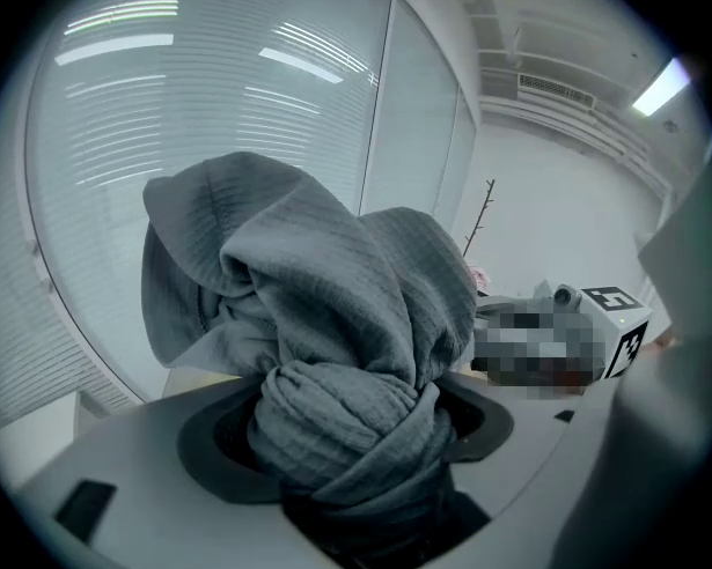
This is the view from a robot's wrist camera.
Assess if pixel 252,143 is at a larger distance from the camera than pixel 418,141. No.
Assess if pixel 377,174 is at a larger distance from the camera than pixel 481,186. No.
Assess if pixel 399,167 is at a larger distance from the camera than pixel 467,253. No.
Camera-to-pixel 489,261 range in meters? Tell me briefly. 2.092 meters, roughly.
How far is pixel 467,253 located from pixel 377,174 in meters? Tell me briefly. The distance is about 2.066 meters.
